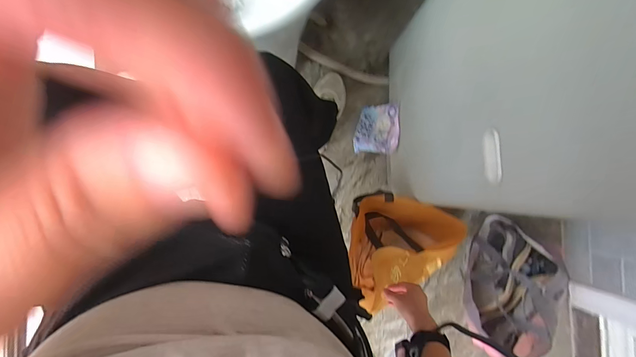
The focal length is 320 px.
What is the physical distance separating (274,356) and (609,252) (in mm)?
1151

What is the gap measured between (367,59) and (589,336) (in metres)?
1.21

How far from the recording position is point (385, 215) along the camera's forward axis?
881 millimetres

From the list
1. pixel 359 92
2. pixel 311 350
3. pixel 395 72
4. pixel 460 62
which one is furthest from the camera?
pixel 359 92

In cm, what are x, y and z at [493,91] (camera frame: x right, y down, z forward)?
(30.3, -15.0, 56.1)

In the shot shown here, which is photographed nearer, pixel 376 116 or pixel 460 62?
pixel 460 62

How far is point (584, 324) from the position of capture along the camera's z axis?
109.4 cm

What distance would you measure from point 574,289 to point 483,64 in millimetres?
962

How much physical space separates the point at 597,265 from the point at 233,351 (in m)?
1.20

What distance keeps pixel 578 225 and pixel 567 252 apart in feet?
0.34

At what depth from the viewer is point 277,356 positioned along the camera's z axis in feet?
0.69

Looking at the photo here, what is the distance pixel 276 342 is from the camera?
0.22 metres

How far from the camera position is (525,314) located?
95.5 centimetres

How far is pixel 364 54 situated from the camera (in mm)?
1058

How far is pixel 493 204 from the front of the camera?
23.83 inches

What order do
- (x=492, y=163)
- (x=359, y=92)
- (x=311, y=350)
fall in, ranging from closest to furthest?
1. (x=311, y=350)
2. (x=492, y=163)
3. (x=359, y=92)

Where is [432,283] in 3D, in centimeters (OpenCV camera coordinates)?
(38.3, 35.2, 108.7)

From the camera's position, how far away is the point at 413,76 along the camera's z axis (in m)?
0.83

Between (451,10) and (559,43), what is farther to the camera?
(451,10)

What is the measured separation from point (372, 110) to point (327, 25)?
31.6 cm

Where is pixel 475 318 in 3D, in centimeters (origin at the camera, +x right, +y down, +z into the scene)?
(44.0, 39.0, 90.6)

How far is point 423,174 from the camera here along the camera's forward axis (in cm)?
81.0
